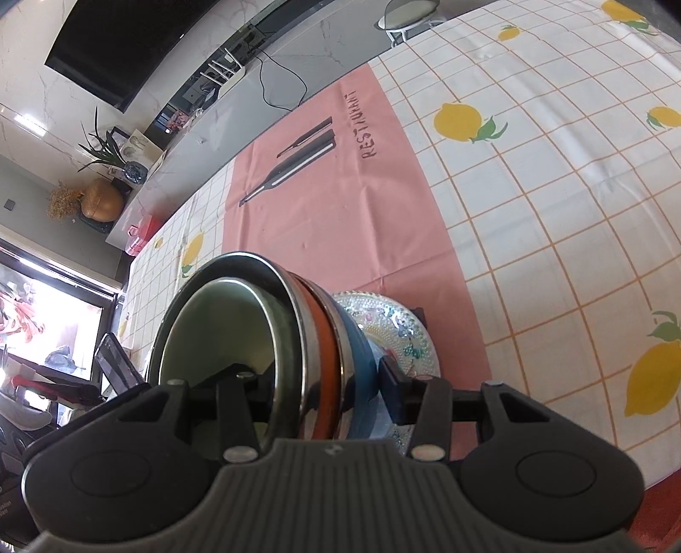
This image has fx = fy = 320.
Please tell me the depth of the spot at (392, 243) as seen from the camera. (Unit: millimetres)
256 millimetres

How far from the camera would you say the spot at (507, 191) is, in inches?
8.2 inches

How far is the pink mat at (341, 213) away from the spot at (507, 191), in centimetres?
15.7 centimetres

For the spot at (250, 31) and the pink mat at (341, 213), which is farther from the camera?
the spot at (250, 31)

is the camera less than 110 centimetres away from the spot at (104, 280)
nope

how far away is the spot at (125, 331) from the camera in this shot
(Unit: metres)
0.606 metres

